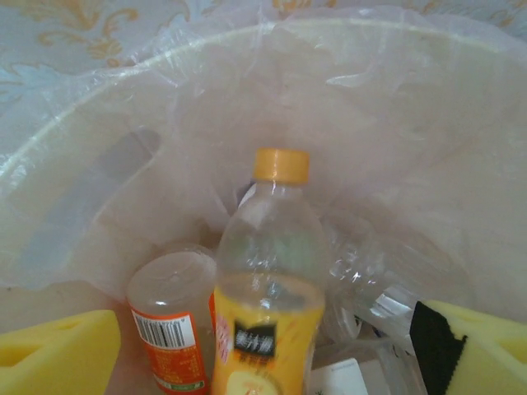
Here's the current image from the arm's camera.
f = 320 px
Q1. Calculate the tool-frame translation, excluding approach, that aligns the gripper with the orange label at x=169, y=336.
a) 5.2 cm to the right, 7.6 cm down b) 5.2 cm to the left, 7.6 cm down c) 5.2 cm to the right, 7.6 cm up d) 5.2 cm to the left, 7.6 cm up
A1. b)

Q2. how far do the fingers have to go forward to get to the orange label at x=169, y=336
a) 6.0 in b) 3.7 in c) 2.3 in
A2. c)

